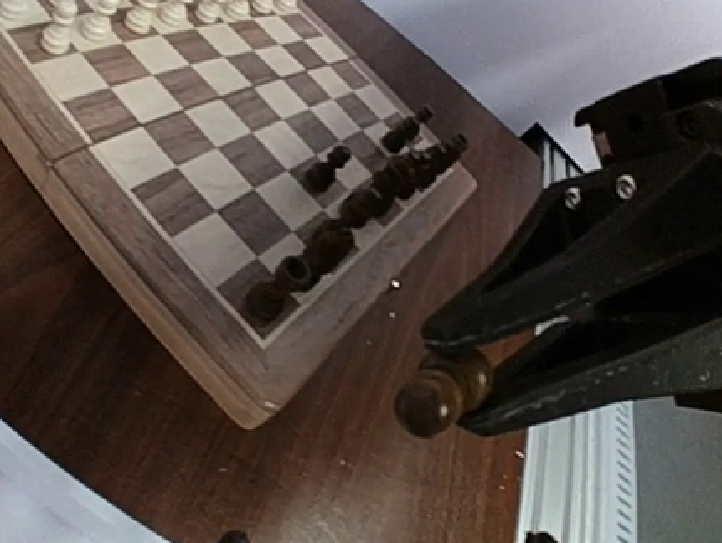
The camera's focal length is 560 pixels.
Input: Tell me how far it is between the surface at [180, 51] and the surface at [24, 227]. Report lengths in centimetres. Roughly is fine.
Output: Straight line: 15 cm.
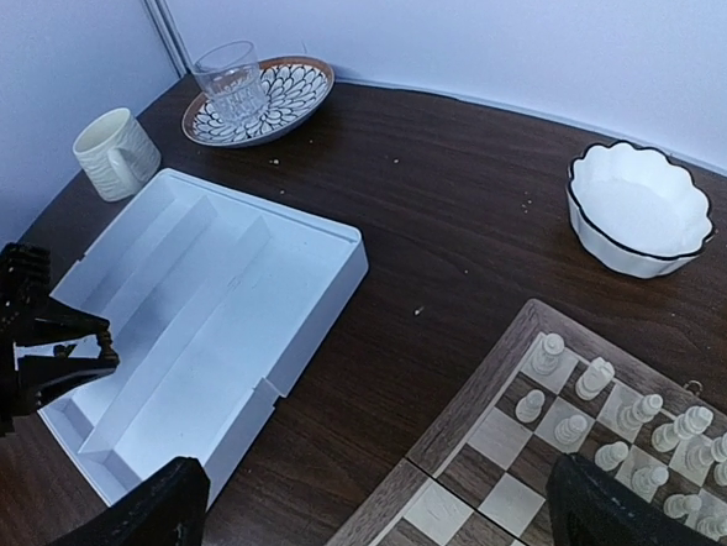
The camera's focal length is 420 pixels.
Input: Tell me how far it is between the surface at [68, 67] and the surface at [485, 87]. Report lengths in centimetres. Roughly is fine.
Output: Straight line: 65 cm.
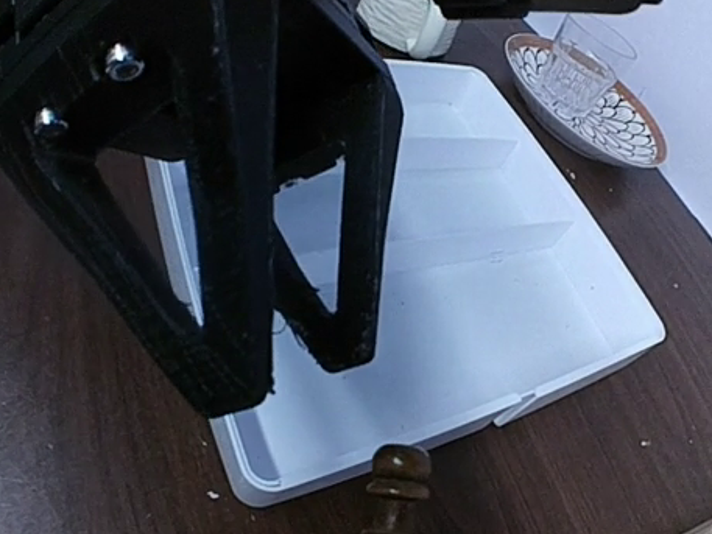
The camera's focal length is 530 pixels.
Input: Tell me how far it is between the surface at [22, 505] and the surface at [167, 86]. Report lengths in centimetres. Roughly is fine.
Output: Straight line: 19 cm.
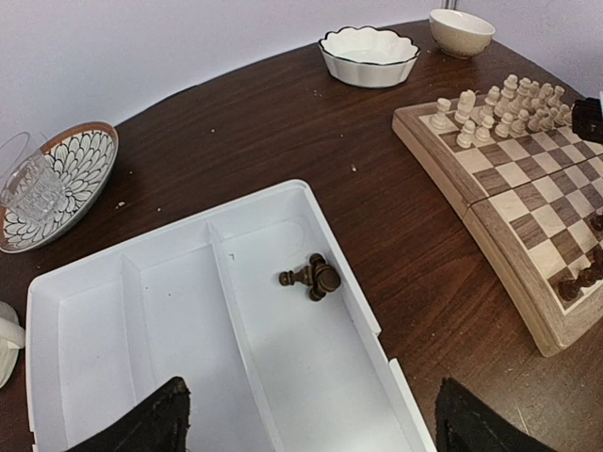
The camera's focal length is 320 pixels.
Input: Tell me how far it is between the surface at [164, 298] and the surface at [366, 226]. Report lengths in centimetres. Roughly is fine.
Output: Straight line: 18 cm.
